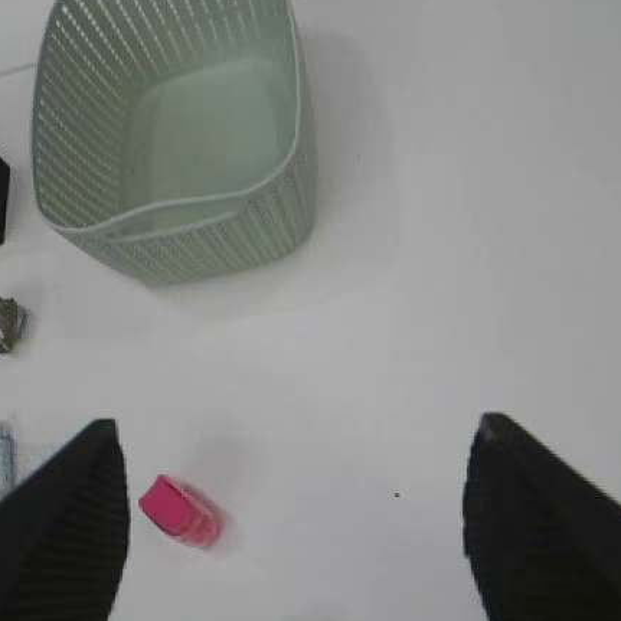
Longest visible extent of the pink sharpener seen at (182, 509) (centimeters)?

4.3 centimeters

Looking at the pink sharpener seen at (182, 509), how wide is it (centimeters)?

2.5 centimeters

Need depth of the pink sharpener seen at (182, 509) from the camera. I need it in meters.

0.340 meters

